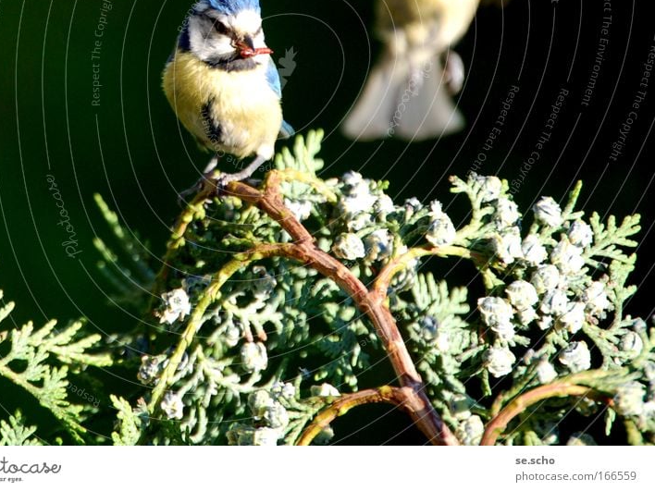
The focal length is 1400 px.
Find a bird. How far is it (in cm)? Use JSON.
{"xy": [417, 6], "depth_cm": 74.9}
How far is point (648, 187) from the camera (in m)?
0.722
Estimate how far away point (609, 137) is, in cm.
73.7
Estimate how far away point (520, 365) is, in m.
0.540
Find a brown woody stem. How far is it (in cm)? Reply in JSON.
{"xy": [361, 300], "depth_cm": 52.3}
